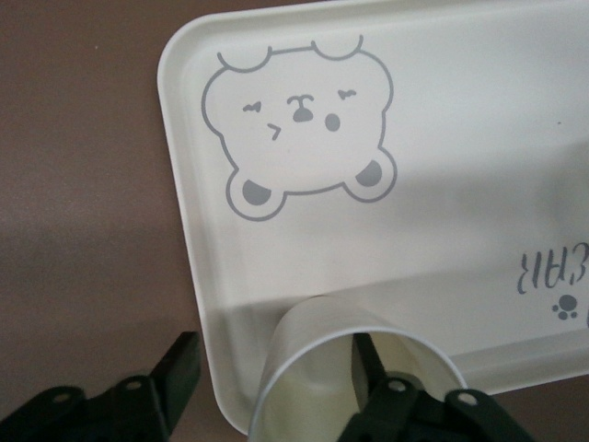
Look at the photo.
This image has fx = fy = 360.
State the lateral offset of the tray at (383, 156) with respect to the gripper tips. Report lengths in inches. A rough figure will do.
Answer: 2 inches right
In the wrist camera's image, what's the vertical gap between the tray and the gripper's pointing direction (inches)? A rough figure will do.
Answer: 4 inches up
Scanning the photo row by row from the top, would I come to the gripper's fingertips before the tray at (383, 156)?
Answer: no
